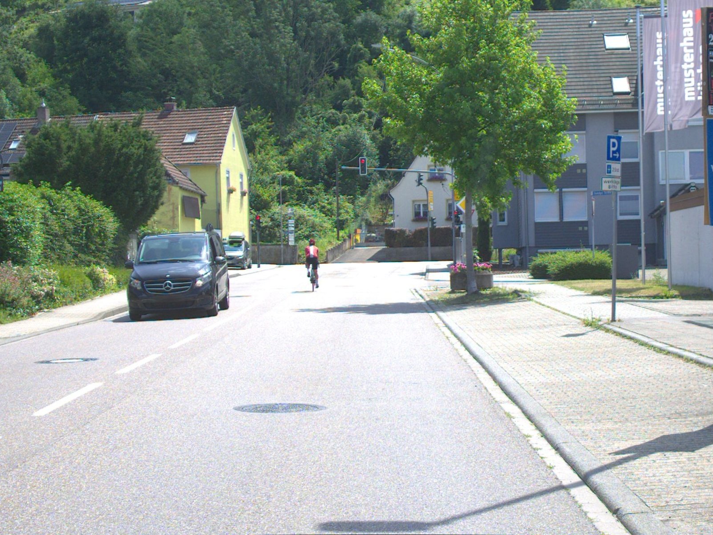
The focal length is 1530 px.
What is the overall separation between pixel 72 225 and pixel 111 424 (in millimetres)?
32576

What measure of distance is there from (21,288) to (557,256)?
2934cm

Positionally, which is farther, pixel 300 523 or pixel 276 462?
pixel 276 462

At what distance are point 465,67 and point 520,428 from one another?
24.6 meters

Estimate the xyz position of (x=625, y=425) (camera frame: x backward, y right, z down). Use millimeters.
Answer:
(-12417, 2195, 1280)

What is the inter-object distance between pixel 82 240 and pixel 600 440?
1422 inches

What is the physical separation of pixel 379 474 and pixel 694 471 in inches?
80.3

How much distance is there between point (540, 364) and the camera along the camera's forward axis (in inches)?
731

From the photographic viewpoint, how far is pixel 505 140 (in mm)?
36017

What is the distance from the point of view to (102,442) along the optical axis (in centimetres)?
1160

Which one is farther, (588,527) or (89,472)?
(89,472)

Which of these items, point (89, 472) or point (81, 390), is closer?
point (89, 472)

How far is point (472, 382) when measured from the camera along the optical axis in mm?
16714

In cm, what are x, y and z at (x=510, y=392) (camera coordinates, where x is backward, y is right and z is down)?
(-1580, 159, 129)

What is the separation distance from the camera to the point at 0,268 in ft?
108

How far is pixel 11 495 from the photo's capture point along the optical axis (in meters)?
9.13

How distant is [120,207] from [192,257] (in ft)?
66.1

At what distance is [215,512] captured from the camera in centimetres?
874

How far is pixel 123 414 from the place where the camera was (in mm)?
13366

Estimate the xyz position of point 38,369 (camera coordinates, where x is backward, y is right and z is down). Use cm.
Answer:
(-1902, -395, 126)

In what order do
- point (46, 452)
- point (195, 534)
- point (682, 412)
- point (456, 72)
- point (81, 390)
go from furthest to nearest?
point (456, 72)
point (81, 390)
point (682, 412)
point (46, 452)
point (195, 534)

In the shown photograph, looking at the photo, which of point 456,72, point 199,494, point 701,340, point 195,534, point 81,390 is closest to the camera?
point 195,534

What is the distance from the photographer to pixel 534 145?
3633cm
